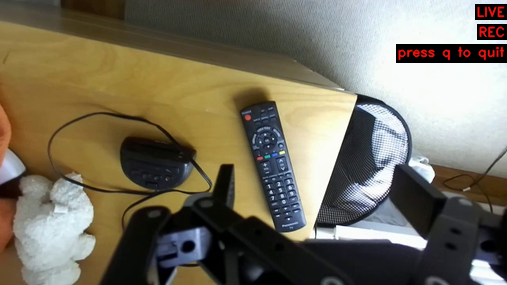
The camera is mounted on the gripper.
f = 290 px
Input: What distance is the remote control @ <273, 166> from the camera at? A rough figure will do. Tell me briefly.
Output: Relative to the camera, the remote control @ <273, 166> sits at a depth of 414 mm.
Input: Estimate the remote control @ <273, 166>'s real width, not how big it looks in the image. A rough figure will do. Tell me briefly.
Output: The true width of the remote control @ <273, 166> is 49 mm.
